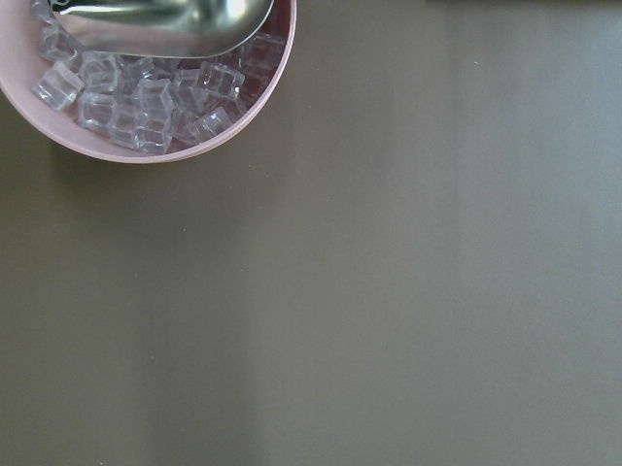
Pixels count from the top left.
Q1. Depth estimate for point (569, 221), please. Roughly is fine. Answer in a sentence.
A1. From the lens, point (569, 221) is about 0.38 m away.

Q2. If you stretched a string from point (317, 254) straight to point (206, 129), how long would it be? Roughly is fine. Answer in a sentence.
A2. Point (206, 129) lies at a distance from point (317, 254) of about 0.13 m.

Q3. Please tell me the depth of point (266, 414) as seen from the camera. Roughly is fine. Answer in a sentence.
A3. From the viewpoint of this photo, point (266, 414) is 0.37 m away.

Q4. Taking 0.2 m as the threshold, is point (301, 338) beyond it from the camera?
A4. Yep.

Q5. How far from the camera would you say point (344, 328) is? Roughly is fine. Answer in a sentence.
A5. The distance from the camera to point (344, 328) is 0.37 m.

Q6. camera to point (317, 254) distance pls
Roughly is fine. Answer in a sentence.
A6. Seen from the camera, point (317, 254) lies at a depth of 0.38 m.

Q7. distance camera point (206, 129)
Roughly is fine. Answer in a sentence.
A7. The distance from the camera to point (206, 129) is 0.32 m.

